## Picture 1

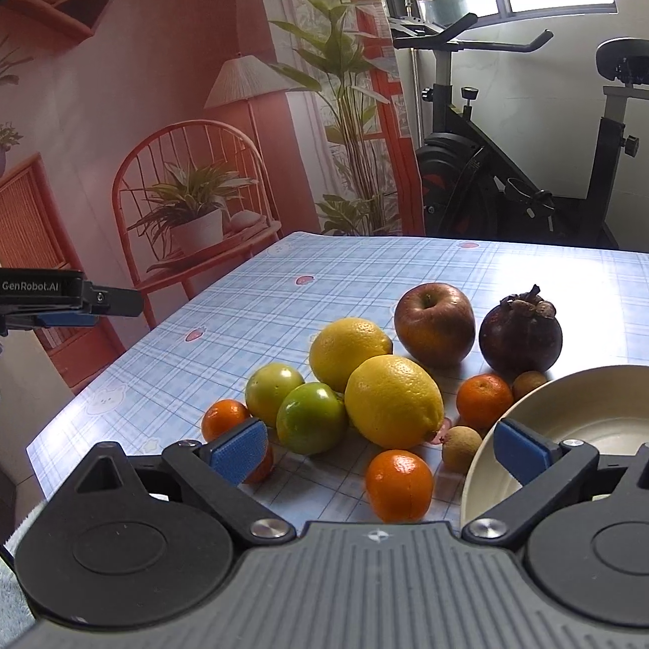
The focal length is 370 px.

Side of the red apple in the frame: right.
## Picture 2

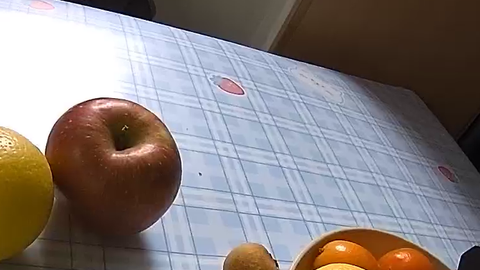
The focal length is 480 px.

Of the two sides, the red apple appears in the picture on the left.
